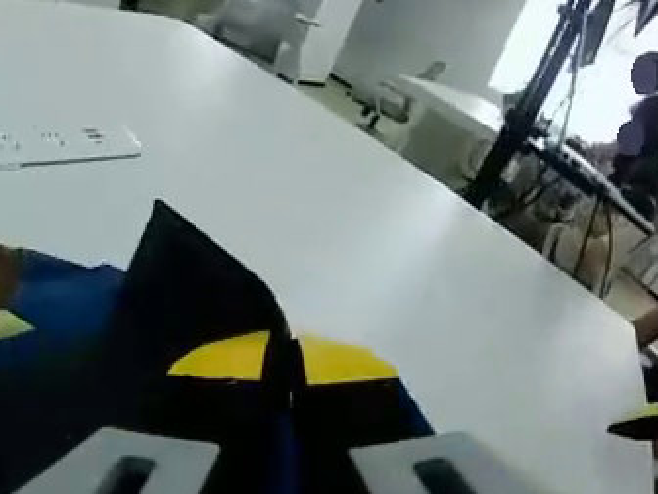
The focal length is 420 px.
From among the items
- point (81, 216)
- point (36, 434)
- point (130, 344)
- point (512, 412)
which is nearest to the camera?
point (36, 434)

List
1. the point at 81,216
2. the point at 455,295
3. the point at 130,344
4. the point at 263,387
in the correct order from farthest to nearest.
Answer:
the point at 455,295, the point at 81,216, the point at 130,344, the point at 263,387

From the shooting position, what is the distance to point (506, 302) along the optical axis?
0.41m

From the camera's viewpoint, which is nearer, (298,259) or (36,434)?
(36,434)

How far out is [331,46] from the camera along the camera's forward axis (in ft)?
12.61

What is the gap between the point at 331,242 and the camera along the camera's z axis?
356 millimetres

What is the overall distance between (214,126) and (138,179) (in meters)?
0.17

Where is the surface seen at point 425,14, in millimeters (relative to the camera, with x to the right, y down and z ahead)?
(1177, -2547, 4060)

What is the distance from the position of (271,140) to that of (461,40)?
437.2 centimetres

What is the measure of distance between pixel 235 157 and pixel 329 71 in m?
4.09

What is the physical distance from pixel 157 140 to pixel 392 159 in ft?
1.25

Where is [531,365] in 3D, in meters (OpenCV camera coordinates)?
(0.182, 0.113, 0.331)

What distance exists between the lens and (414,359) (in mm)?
278

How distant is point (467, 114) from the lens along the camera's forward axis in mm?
1790

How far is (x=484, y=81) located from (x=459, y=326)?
4403 mm

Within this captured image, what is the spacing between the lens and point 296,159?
18.41 inches

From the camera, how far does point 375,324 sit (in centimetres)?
29.2

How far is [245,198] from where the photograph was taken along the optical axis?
13.71 inches

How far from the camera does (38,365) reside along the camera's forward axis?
145mm

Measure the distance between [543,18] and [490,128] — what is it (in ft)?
9.88

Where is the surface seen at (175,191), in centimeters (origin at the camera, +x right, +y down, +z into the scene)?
(-12.1, -4.2, 30.8)

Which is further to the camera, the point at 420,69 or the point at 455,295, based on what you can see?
the point at 420,69
